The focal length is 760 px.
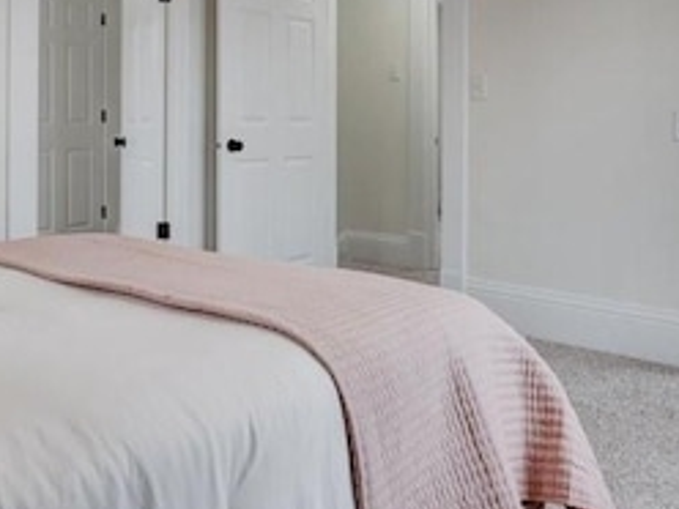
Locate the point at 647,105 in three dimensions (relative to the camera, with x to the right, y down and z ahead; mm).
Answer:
(1356, -683, 3389)

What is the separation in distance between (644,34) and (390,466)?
106 inches

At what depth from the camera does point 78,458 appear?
3.22ft

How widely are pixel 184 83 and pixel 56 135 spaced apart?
76.9 inches

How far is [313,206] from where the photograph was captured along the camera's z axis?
456 centimetres

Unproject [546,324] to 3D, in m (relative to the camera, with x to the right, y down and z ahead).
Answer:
(0.98, 0.30, 3.83)

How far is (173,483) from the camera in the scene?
1.06 m

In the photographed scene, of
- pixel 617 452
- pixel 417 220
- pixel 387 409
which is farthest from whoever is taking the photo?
pixel 417 220

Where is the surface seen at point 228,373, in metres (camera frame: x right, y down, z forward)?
(-0.18, 0.17, 1.21)

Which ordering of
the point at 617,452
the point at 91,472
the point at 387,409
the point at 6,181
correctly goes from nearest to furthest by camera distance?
the point at 91,472 < the point at 387,409 < the point at 617,452 < the point at 6,181

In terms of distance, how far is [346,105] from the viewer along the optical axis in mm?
5659

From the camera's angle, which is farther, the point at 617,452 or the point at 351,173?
the point at 351,173

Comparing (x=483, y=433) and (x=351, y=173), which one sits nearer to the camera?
(x=483, y=433)

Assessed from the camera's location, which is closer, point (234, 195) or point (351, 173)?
point (234, 195)

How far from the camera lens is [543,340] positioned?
3.82 metres

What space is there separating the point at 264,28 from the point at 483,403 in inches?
118

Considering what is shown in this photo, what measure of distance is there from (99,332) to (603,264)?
2767 mm

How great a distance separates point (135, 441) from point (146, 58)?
347 cm

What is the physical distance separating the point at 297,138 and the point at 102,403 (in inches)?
136

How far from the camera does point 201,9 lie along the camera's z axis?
397 cm

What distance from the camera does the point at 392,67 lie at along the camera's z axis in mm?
5357

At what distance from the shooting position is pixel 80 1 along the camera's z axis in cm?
546

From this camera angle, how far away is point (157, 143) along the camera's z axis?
4.04m
